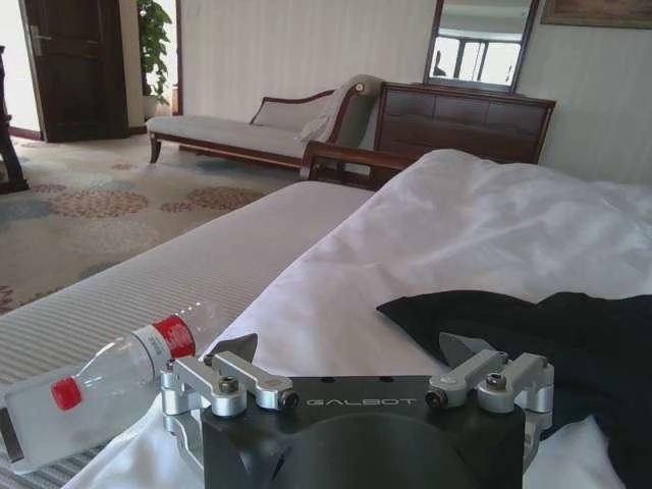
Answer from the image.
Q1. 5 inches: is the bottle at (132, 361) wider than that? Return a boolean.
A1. False

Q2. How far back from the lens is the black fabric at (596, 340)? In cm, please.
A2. It's roughly 33.5 centimetres from the lens.

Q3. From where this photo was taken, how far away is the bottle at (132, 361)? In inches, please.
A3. Around 18.2 inches.

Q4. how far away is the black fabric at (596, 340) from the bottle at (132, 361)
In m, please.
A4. The distance is about 0.471 metres.

